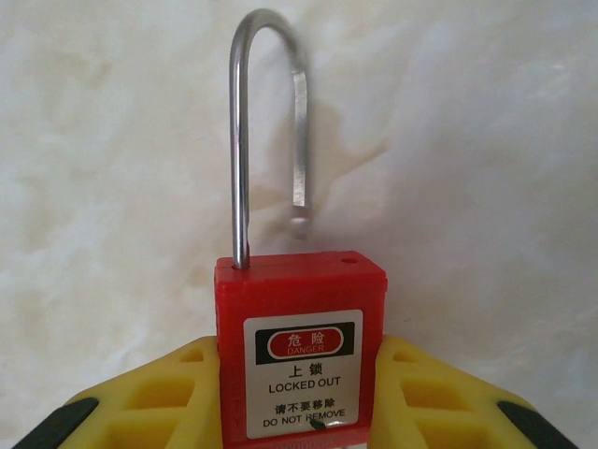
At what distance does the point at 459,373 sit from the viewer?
7.1 cm

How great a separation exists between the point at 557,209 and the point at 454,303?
35 millimetres

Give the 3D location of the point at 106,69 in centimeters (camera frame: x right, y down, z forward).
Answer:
(-6.3, -5.3, 12.3)

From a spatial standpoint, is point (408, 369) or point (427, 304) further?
point (427, 304)

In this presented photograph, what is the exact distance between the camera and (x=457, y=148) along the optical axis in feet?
0.309

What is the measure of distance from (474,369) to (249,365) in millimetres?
67

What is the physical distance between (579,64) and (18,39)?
17.5 centimetres

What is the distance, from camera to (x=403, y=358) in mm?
80

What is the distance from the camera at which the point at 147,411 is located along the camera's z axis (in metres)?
0.060

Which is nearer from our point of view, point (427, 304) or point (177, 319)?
point (427, 304)

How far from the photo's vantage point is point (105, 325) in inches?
5.75

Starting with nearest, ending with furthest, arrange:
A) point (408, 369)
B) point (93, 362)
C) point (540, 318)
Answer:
point (408, 369), point (540, 318), point (93, 362)

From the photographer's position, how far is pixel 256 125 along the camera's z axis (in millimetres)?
110

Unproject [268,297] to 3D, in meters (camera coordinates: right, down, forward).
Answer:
(-0.005, 0.015, 0.078)

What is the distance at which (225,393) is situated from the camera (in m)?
0.079

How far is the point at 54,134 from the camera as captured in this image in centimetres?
13.5

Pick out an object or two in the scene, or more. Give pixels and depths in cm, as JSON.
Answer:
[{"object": "red padlock", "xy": [301, 309], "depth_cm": 7.9}]

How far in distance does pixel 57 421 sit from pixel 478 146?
10.4 centimetres
